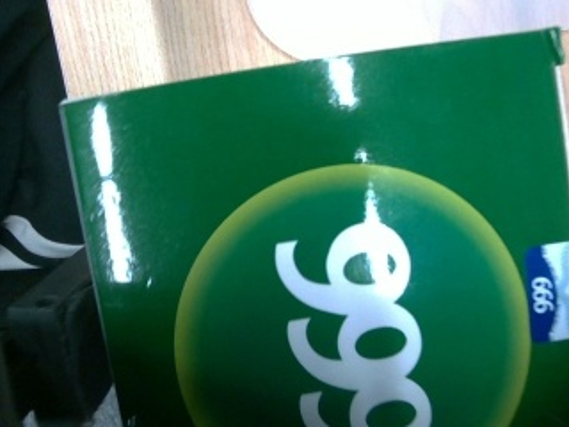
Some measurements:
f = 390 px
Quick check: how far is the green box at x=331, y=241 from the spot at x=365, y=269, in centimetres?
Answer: 0.7 cm
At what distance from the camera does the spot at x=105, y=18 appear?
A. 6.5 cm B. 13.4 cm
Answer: B.
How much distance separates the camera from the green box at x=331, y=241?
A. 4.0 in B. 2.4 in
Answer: B.
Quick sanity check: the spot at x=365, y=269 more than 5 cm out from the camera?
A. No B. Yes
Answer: B.
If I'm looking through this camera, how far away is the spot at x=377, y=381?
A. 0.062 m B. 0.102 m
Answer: A.
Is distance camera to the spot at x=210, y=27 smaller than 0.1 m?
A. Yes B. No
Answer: B.
